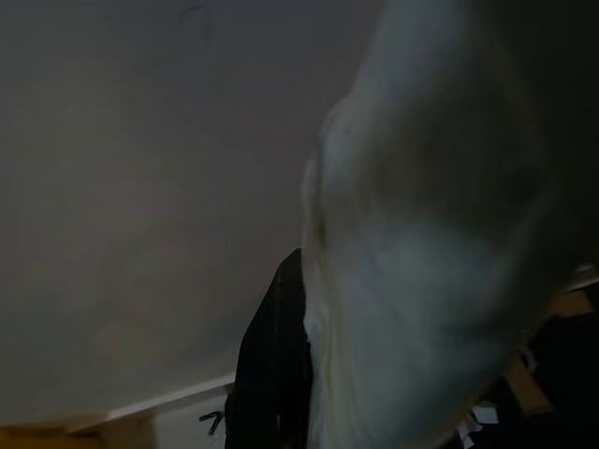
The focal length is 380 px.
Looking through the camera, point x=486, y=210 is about 10.7 centimetres away.
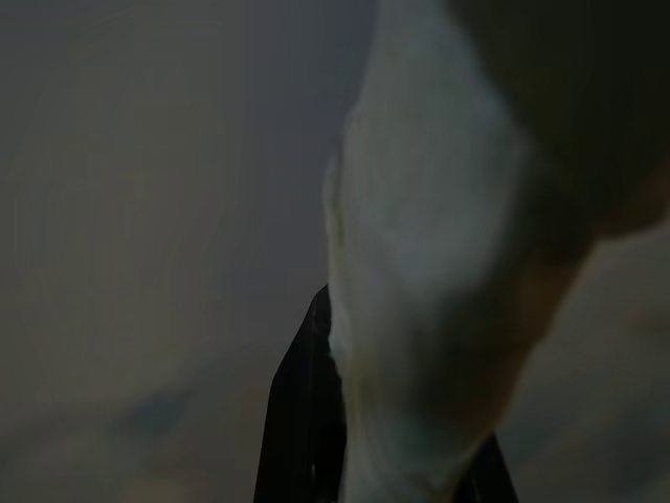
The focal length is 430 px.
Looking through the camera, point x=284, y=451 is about 6.4 centimetres away.
